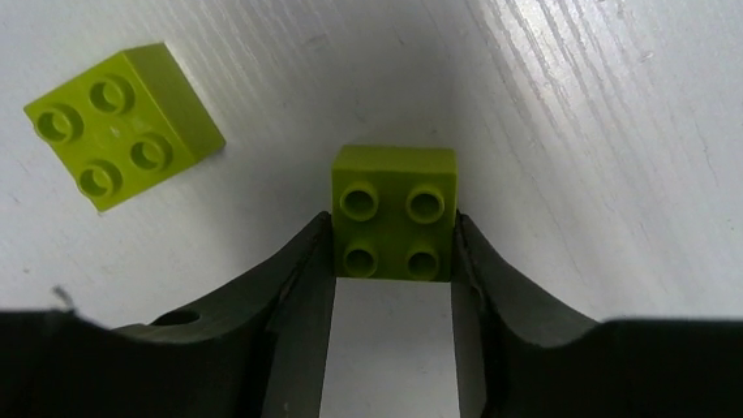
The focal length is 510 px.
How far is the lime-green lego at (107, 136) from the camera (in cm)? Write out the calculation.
Real size ≈ 3.6 cm
Endpoints: (63, 162), (190, 88)
Size in pixels = √((190 − 63)² + (162 − 88)²) = 147 px
Distance from the camera = focal length × real size / size in pixels = 510 × 3.6 / 147 = 12.5 cm
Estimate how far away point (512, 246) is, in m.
0.152
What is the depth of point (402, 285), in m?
0.158
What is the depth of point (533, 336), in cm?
6.4
